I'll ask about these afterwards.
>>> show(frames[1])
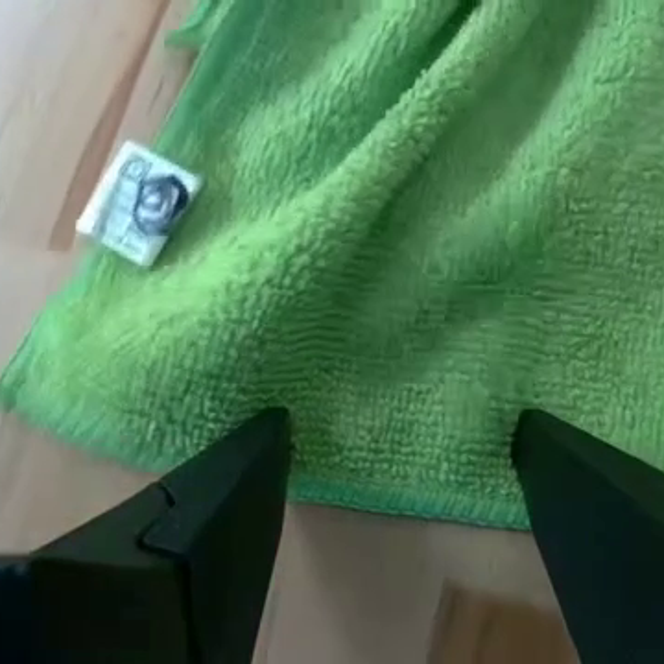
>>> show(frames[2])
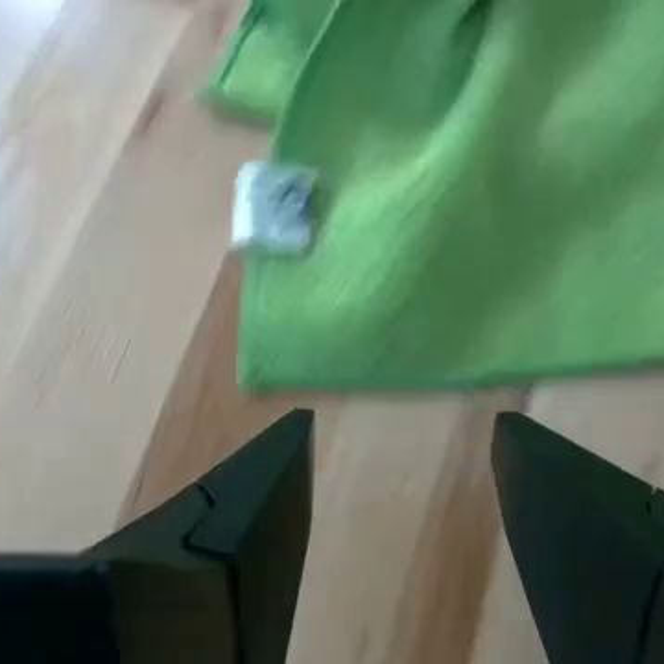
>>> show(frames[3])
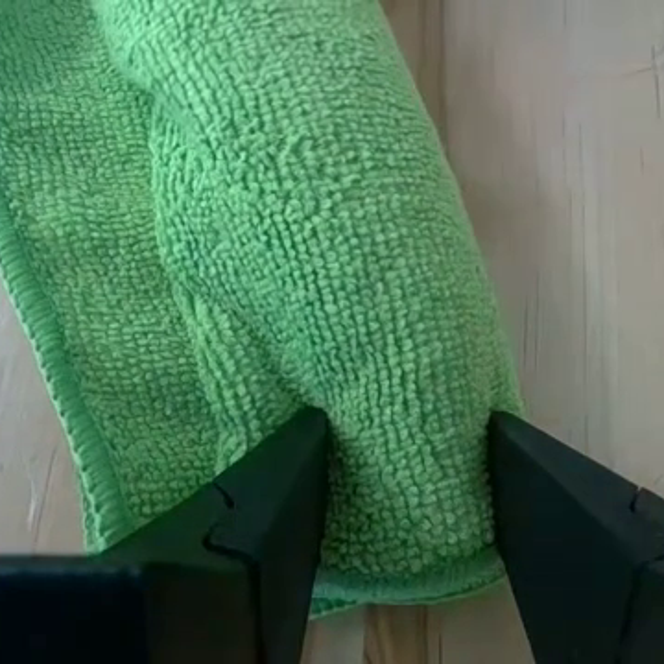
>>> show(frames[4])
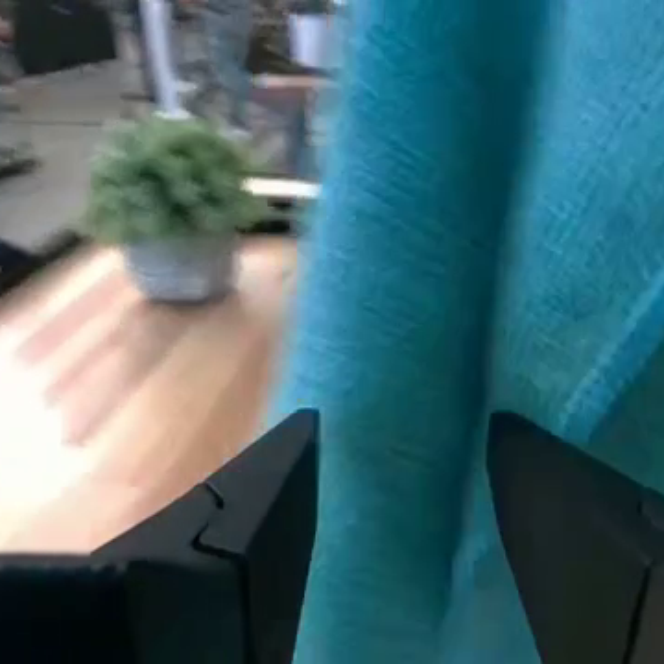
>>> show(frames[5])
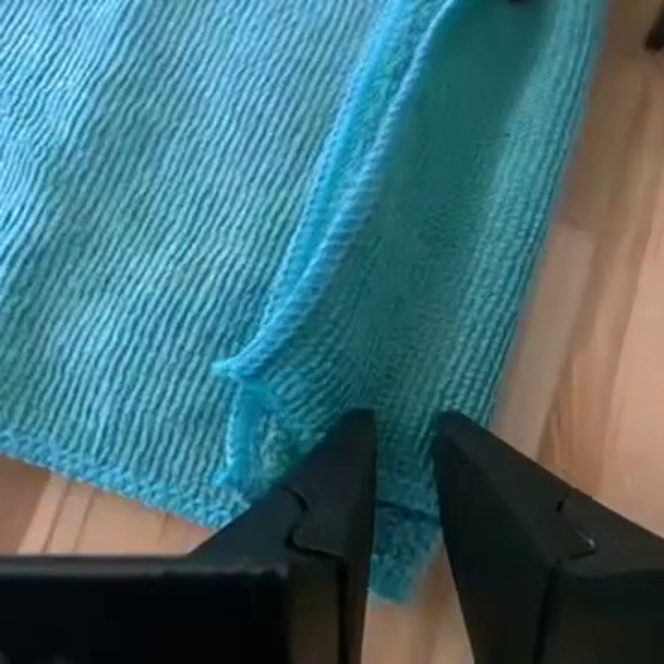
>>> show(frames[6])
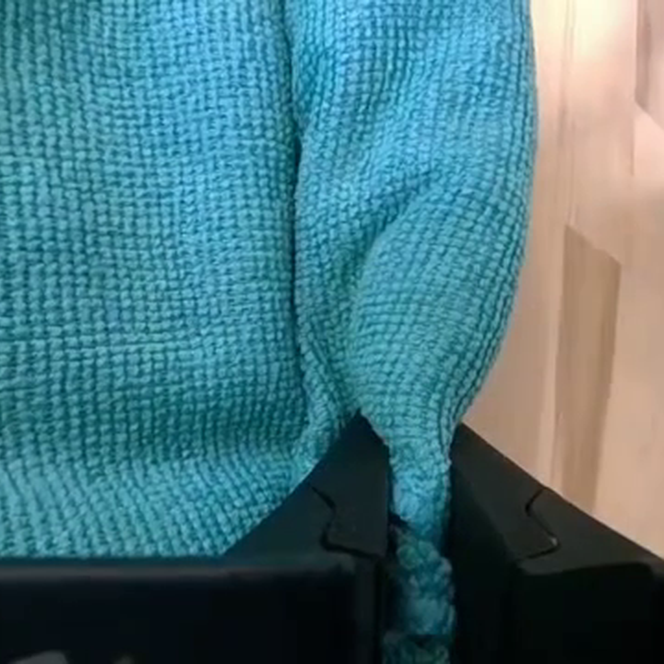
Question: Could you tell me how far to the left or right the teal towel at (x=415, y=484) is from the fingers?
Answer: Roughly 0.002 metres to the left.

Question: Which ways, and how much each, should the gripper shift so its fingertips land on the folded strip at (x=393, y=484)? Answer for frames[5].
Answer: Looks like 0.005 metres to the left, 0.002 metres down and 0.010 metres back.

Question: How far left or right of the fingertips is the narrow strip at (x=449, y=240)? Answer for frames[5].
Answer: I'd say 0.006 metres to the right.

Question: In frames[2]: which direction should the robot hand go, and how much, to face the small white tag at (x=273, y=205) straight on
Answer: The move is 0.033 metres to the left and 0.034 metres up.

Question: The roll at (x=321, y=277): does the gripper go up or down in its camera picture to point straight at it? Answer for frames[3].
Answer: Up, as the camera sees it.

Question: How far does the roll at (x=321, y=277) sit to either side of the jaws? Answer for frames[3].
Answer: Around 0.017 metres to the left.

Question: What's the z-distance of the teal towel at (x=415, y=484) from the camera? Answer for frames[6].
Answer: Roughly 0.084 metres from the viewpoint.

